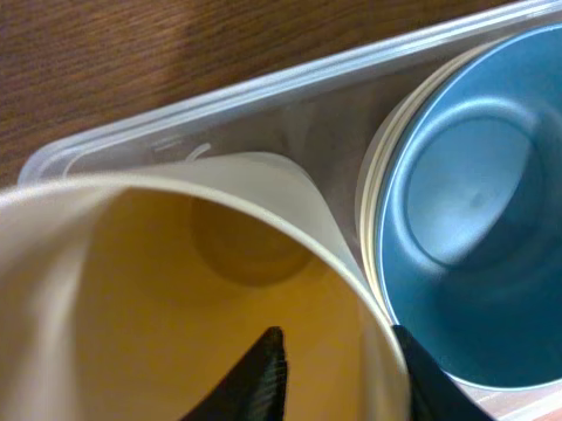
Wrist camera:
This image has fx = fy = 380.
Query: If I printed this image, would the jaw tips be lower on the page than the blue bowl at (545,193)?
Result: Yes.
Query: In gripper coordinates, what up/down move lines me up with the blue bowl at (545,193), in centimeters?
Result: Go 2.1 centimeters down.
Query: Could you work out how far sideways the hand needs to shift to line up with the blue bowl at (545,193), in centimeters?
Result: Around 12.8 centimeters right.
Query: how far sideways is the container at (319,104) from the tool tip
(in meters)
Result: I'd say 0.012 meters left.
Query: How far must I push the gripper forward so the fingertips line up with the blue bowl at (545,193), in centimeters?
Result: About 14.5 centimeters, forward only.
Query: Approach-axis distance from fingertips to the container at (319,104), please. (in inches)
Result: Something like 6.2 inches.
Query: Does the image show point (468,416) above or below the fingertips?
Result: Point (468,416) appears below the fingertips in the image.
